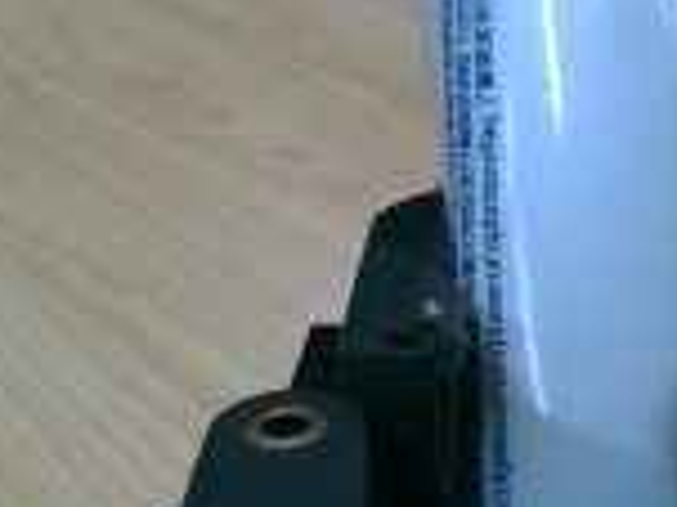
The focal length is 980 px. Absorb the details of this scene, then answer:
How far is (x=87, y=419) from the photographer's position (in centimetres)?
34.7

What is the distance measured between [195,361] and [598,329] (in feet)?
0.944

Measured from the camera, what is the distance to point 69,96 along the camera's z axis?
0.481 m

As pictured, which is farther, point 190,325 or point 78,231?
point 78,231

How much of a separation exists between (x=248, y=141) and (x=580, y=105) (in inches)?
14.25

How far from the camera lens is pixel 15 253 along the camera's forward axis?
411 millimetres

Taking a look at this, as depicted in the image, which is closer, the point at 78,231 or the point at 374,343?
the point at 374,343

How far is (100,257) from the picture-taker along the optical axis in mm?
402

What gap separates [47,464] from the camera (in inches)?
13.30

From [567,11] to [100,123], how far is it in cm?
40.0

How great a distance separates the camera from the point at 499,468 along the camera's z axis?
0.269 feet

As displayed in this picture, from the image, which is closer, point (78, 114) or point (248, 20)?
point (78, 114)

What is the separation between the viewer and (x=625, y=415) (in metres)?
0.080

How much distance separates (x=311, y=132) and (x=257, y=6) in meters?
0.111

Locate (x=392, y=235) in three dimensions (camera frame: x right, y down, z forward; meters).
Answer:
(0.006, -0.002, 0.100)

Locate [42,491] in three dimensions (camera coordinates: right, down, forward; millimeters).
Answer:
(-94, 77, 331)

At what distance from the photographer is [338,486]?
0.068 m
